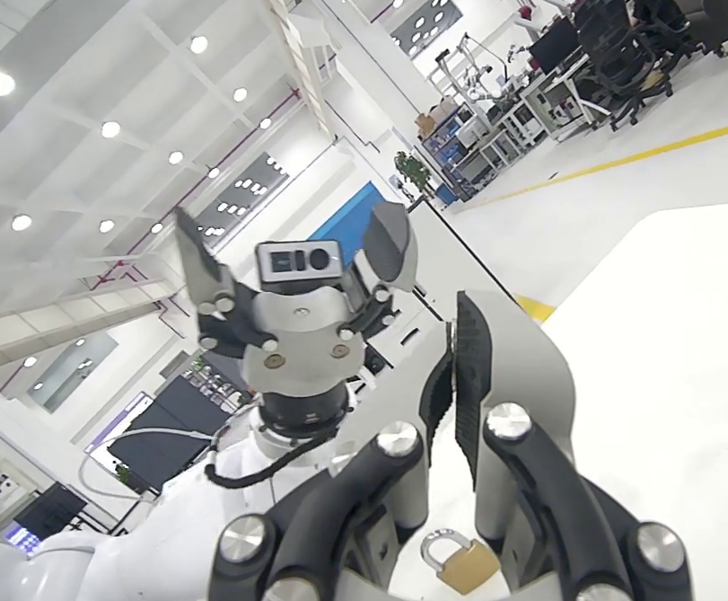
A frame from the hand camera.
Please compare the padlock seen at (460, 563) and the spot at pixel (79, 373) and say which is nearer to the camera. Format: JSON
Answer:
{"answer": "padlock seen at (460, 563)"}
What's the depth of the spot at pixel (328, 141) in this frame? Answer in centimetres. Format: JSON
Answer:
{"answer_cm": 695}
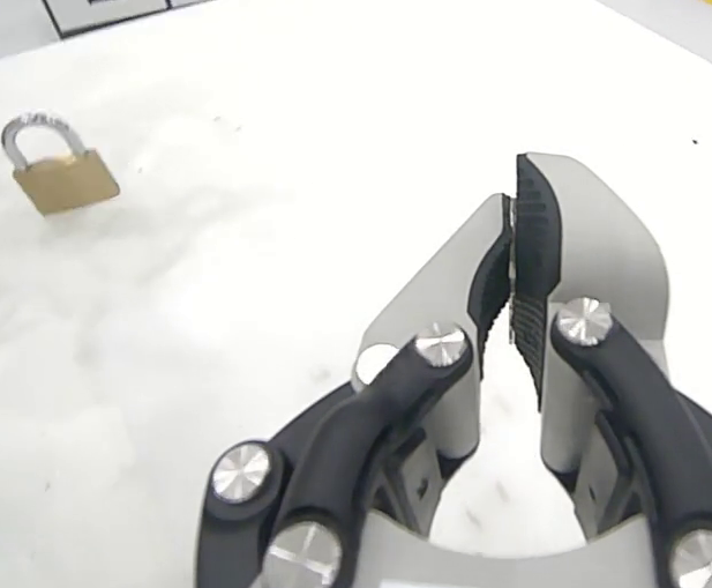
Please compare the spot at pixel (59, 220) and the spot at pixel (185, 329) and say which is nearer to the camera. Format: JSON
Answer:
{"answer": "spot at pixel (185, 329)"}
What's the depth of the spot at pixel (255, 216) in this frame? Answer in centimetres. Format: JSON
Answer:
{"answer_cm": 34}
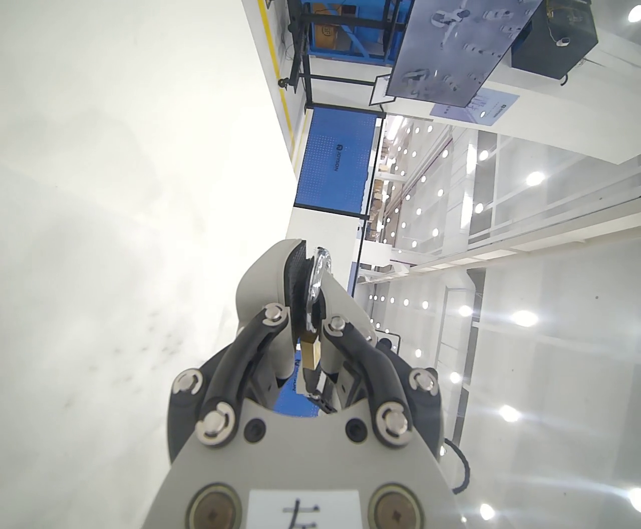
Please compare the spot at pixel (502, 194) and the spot at pixel (72, 486) and say which is nearer to the camera. Format: JSON
Answer:
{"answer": "spot at pixel (72, 486)"}
What's the depth of the spot at pixel (314, 145) in this frame? Answer in centimetres. Format: JSON
Answer:
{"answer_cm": 332}
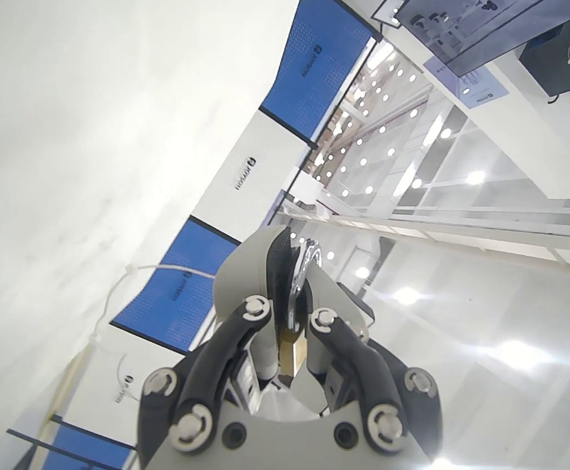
Please compare the spot at pixel (438, 347) and the spot at pixel (563, 54) and say which is nearer to the camera. Format: JSON
Answer:
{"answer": "spot at pixel (563, 54)"}
What's the depth of the spot at pixel (24, 184) in this frame? Answer in centimetres. Format: JSON
Answer:
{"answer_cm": 11}
